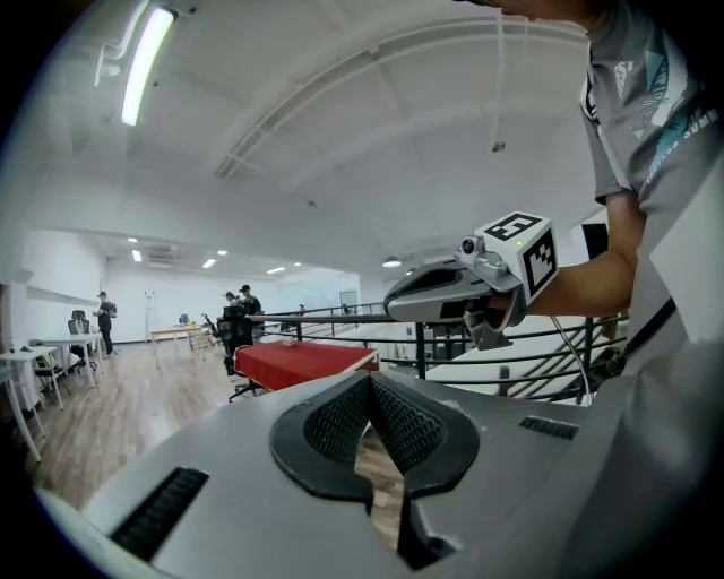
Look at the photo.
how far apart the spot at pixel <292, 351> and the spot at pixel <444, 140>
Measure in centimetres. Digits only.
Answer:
390.9
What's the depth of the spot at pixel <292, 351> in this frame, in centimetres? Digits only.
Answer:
148.3
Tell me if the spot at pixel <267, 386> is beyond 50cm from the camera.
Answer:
yes
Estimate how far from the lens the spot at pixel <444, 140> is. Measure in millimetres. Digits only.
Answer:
2360
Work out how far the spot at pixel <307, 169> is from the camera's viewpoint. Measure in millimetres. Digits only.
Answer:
2882
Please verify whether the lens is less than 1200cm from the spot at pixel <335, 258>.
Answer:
yes
